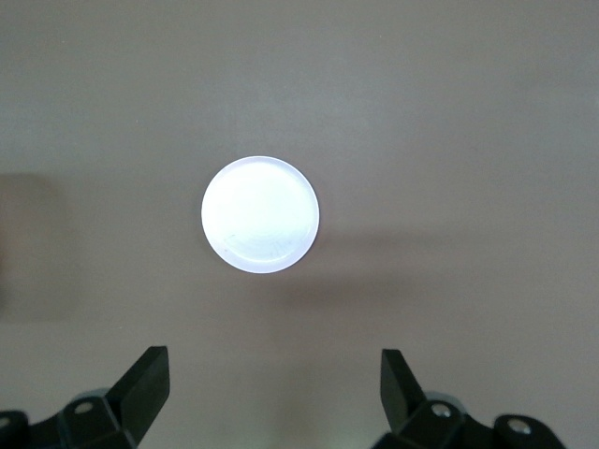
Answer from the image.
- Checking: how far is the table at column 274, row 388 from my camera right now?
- The range from the camera to the table at column 274, row 388 is 62.6 centimetres.
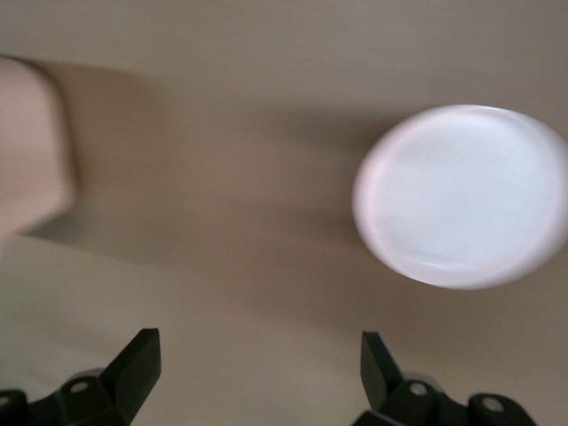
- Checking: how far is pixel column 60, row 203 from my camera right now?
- The range from the camera to pixel column 60, row 203 is 44.4 centimetres.
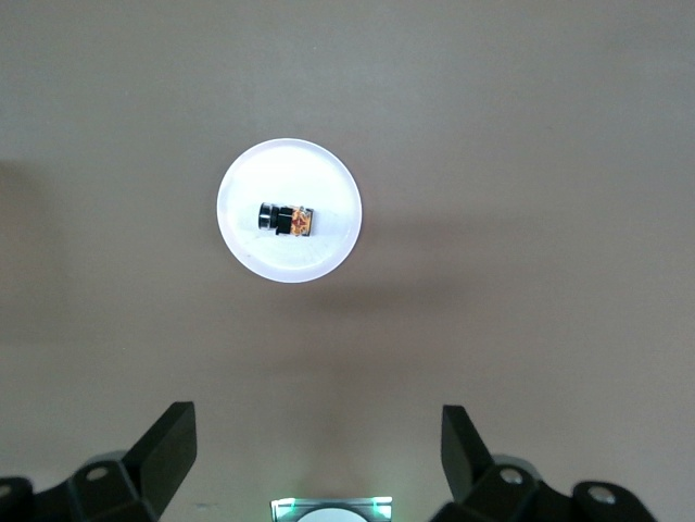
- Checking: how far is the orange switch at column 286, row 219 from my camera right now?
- The range from the camera to the orange switch at column 286, row 219 is 52.8 centimetres.
